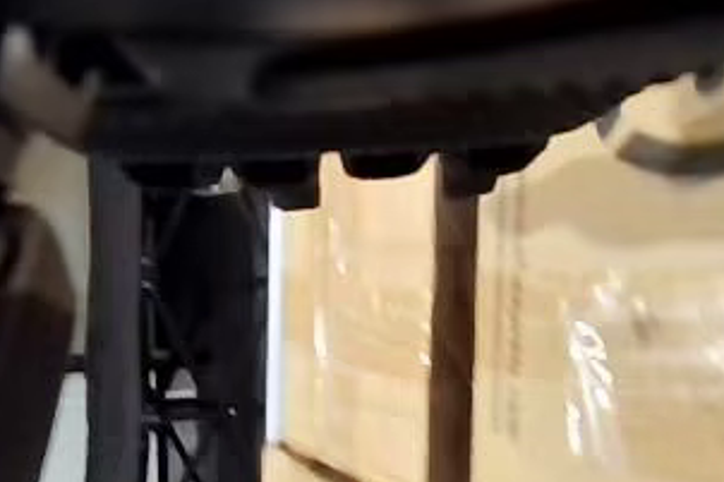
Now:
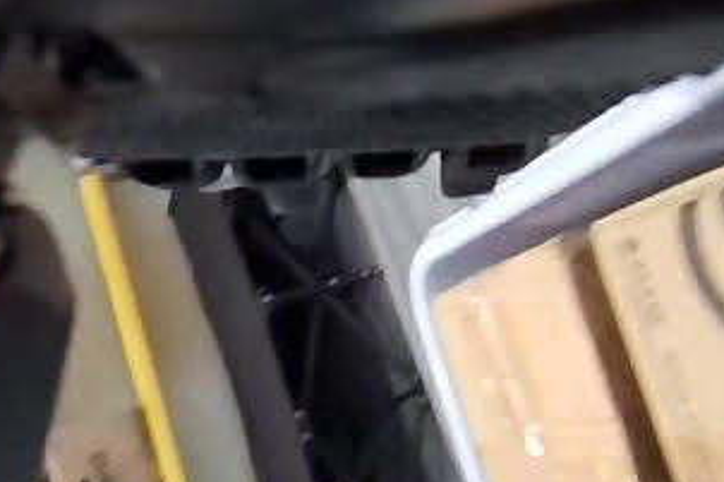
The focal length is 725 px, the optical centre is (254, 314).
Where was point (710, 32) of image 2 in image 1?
on the gripper
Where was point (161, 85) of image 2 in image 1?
on the gripper
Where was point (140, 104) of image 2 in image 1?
on the gripper
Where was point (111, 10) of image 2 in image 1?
on the gripper
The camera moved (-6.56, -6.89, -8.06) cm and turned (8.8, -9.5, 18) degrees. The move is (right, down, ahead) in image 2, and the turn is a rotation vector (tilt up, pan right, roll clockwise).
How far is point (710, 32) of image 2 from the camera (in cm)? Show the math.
Match in image 1: it moves with the camera, so can't triangulate
Estimated depth ≈ 5.7 cm
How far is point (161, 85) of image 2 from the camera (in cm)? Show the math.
Match in image 1: it moves with the camera, so can't triangulate
Estimated depth ≈ 6.2 cm
